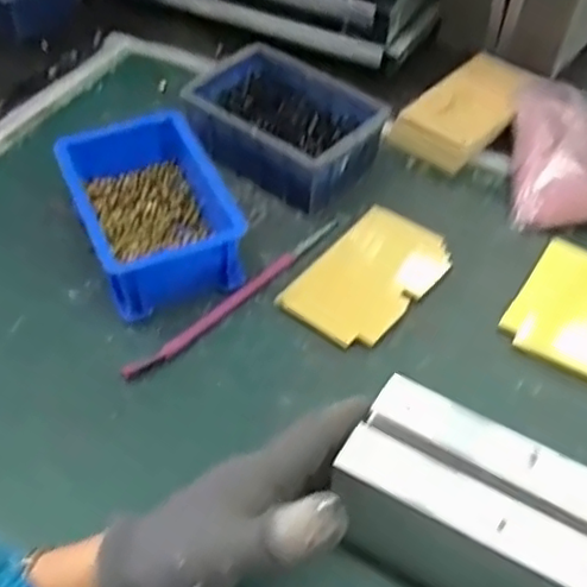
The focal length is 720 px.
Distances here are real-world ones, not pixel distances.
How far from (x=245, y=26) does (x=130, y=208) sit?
31.6 centimetres

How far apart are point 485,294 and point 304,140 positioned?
0.644 feet

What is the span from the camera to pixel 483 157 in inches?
24.61

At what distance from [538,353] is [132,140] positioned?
0.334 metres

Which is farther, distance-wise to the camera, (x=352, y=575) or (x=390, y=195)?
(x=390, y=195)

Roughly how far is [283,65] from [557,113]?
0.227 m

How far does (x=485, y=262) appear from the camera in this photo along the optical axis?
538 millimetres

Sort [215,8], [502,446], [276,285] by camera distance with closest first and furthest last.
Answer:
[502,446] → [276,285] → [215,8]

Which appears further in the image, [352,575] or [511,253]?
[511,253]

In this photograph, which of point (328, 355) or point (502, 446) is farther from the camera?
point (328, 355)

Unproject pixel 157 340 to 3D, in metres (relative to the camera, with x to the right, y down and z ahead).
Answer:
(-0.092, 0.033, 0.489)

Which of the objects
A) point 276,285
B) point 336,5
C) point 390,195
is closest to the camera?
point 276,285

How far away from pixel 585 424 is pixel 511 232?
170mm

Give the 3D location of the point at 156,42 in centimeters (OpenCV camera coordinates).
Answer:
(-14.2, -25.5, 78.2)

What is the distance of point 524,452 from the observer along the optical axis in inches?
13.49

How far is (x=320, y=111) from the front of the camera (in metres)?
0.616

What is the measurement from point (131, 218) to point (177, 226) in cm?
3.6

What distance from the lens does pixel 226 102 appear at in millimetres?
615

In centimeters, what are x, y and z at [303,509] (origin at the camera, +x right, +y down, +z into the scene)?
(0.4, 8.4, 27.3)

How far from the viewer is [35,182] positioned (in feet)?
1.958

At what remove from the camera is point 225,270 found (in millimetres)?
506

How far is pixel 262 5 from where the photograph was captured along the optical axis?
761 mm

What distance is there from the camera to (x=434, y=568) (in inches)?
14.65
